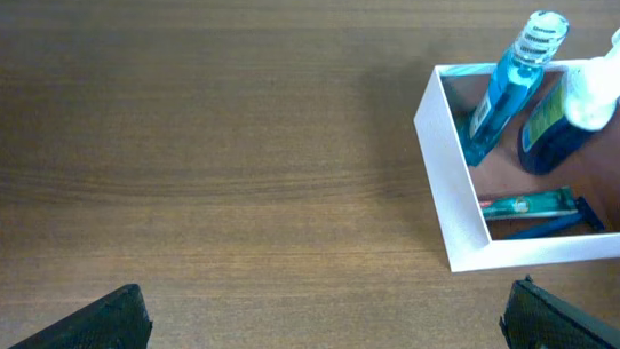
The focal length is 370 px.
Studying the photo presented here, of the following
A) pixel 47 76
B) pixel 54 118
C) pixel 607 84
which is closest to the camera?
pixel 607 84

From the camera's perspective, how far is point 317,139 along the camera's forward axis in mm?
442

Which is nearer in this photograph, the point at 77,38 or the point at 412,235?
the point at 412,235

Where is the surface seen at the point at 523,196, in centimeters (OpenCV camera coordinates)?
(23.2, 2.4, 39.1)

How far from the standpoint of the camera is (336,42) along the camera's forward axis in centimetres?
52.2

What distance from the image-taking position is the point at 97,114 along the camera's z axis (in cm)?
46.3

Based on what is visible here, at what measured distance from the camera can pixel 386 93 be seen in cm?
47.7

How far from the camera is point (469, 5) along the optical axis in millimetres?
563

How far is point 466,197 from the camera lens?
317 millimetres

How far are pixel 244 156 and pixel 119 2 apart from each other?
342mm

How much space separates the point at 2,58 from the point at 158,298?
40.6 centimetres

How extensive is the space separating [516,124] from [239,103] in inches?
13.68

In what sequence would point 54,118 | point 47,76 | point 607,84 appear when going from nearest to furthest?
point 607,84, point 54,118, point 47,76

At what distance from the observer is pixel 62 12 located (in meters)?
0.554

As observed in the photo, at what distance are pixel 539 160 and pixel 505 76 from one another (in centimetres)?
13.6

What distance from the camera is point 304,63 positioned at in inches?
19.77

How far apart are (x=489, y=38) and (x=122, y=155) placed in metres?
0.516

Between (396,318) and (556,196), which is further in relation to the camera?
(556,196)

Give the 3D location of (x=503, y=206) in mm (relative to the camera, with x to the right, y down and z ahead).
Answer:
(202, 33, 376)

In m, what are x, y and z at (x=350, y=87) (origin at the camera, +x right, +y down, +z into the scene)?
(0.053, -0.113, 0.481)

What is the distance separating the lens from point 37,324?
349 mm

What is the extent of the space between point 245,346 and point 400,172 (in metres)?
0.240

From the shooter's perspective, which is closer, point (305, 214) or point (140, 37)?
point (305, 214)
